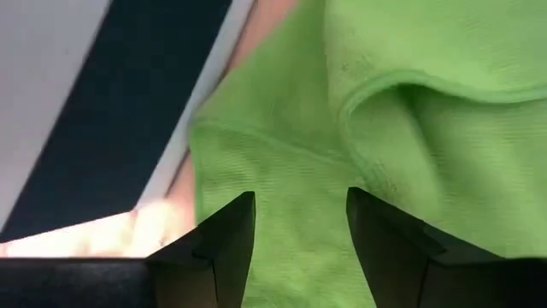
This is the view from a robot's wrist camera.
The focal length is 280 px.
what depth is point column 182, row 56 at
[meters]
0.133 metres
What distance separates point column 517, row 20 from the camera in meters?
0.116 metres
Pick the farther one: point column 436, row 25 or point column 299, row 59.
point column 299, row 59
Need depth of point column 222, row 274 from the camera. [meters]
0.066 metres
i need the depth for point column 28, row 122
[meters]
0.093 metres
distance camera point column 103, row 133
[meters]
0.121 metres
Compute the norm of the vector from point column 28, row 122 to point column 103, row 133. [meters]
0.029 metres
